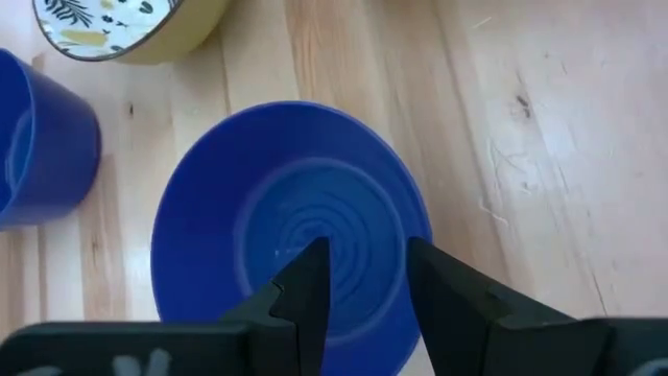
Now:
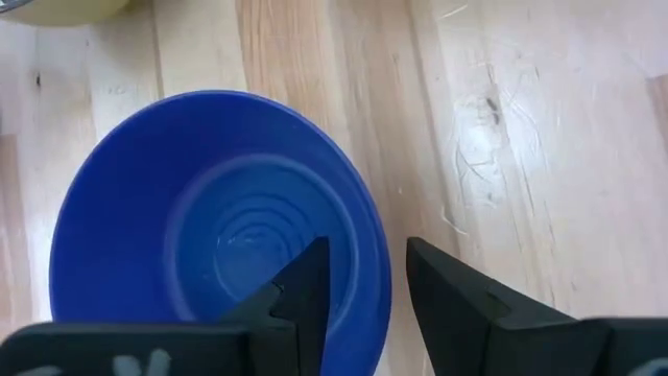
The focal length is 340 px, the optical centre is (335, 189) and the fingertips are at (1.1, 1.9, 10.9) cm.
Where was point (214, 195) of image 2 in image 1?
[275, 194]
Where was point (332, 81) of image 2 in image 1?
[374, 92]
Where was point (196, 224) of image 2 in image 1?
[261, 220]
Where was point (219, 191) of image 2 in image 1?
[280, 191]
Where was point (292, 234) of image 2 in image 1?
[344, 226]
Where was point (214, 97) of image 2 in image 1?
[278, 108]
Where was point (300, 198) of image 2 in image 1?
[350, 194]
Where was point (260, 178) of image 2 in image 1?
[315, 178]
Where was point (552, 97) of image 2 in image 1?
[580, 91]
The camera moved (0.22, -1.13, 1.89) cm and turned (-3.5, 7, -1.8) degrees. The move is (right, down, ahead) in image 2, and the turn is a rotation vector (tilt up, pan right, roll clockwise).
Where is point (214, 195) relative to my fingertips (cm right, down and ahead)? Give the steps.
Same point in image 1: (275, 194)
Lens distortion: small
Without the rotation = (275, 194) rotated by (3.5, -7, 1.8) degrees = (231, 170)
Shift in y = 170 − 195 = -25 px
Pixels from centre = 170 − 189 = -19 px
Depth = (focal length × move down − pixels from centre × move ahead) ÷ shift = (340 × (-1.13) − (-19) × 1.89) ÷ (-25) = (-384.2 − (-35.91)) ÷ (-25) = -348.29 ÷ (-25) = 13.9 cm
Right of the camera = (x − centre x) × depth ÷ focal length = (214 − 335) × 13.9 ÷ 340 = -4.9 cm
Down from the camera = (y − centre y) × depth ÷ focal length = (195 − 189) × 13.9 ÷ 340 = 0.2 cm
From the fingertips = (right, down, depth) − fingertips = (-4.9, 0.2, 13.9) − (1.1, 1.9, 10.9) = (-6.0, -1.7, 3.0) cm
Would the fingertips close on that exact spot? no
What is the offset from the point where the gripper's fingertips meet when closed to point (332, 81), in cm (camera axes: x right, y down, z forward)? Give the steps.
Same point in image 1: (374, 92)
Lens distortion: small, but the shift is too small to rely on once the turn is undone
Estimated depth ≈ 14.7 cm
Right of the camera = (x − centre x) × depth ÷ focal length = (332 − 335) × 14.7 ÷ 340 = -0.1 cm
Down from the camera = (y − centre y) × depth ÷ focal length = (81 − 189) × 14.7 ÷ 340 = -4.7 cm
From the fingertips = (right, down, depth) − fingertips = (-0.1, -4.7, 14.7) − (1.1, 1.9, 10.9) = (-1.2, -6.6, 3.8) cm
Would the fingertips close on that exact spot? no
